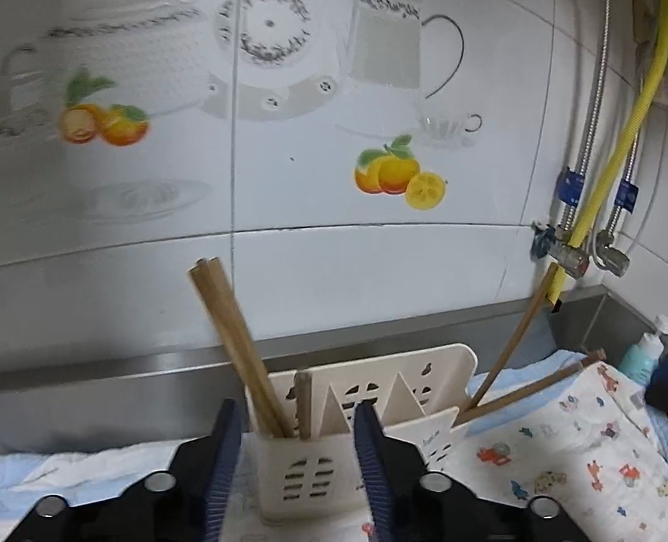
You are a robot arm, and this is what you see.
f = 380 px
Q1. If I'm looking through this camera, how far away is the point at (251, 8)?
A1. Roughly 21.4 cm.

Q2. How far does the point at (39, 78) lie from the point of view of this shot?
A2. Roughly 17.3 cm.

Q3. I'd like to know which is nearer the camera: the point at (310, 228) or the point at (277, 387).
A3. The point at (277, 387).

Q4. If I'm looking through this camera, how far away is the point at (583, 342)?
A4. Roughly 61.1 cm.

Q5. Which one is closer up, the point at (178, 279) or the point at (198, 487)?
A5. The point at (198, 487).

